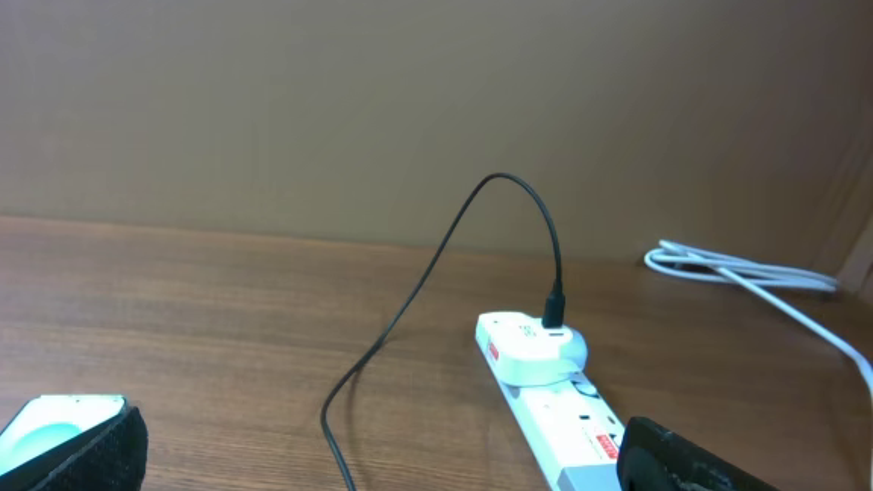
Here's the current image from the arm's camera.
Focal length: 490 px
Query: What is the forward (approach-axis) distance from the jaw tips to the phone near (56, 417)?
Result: 18.0 centimetres
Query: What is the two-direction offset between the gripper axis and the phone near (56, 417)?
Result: 22.0 centimetres left, 16.1 centimetres down
